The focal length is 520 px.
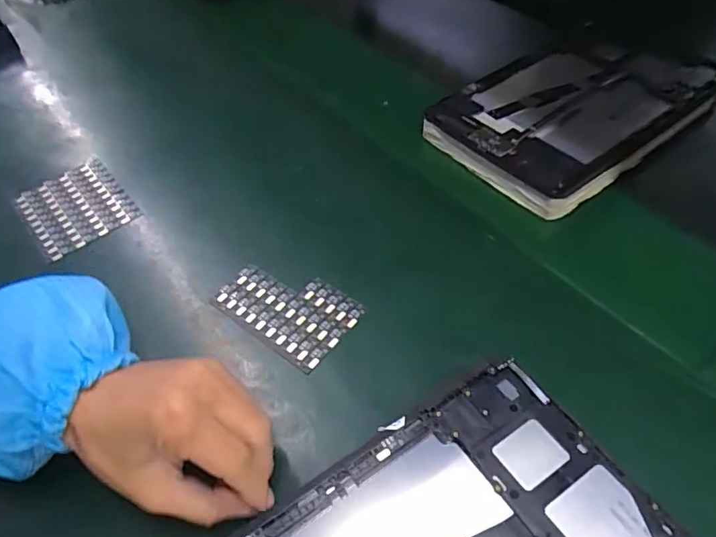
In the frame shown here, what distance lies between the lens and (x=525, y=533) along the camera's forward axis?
9.86 inches

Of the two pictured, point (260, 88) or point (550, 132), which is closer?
point (550, 132)

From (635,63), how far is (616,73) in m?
0.029

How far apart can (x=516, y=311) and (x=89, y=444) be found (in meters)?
0.271

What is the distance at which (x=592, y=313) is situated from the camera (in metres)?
0.355

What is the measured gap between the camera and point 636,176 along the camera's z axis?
1.542ft

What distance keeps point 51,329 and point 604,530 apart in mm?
308

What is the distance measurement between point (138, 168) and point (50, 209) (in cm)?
27.8

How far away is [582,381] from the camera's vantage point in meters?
0.320

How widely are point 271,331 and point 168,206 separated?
43.4 cm

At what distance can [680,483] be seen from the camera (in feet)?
0.949

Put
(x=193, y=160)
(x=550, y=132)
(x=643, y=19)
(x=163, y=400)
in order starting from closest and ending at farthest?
(x=163, y=400), (x=550, y=132), (x=193, y=160), (x=643, y=19)

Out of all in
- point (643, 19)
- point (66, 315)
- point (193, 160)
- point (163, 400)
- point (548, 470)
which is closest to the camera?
point (163, 400)

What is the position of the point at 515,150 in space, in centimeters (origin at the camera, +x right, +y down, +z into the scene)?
(13.0, -9.7, 43.9)

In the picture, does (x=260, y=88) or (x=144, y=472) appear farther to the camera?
(x=260, y=88)

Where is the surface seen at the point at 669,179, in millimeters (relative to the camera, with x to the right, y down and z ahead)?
(297, -84, 505)

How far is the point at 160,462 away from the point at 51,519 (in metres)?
0.098

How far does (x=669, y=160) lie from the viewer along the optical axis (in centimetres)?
50.8

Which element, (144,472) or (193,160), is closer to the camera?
(144,472)

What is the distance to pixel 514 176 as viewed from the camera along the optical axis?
1.378 ft

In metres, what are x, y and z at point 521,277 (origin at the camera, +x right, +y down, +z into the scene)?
(0.118, 0.007, 0.380)

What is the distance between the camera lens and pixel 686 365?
0.334 m

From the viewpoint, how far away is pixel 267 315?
37.1 cm
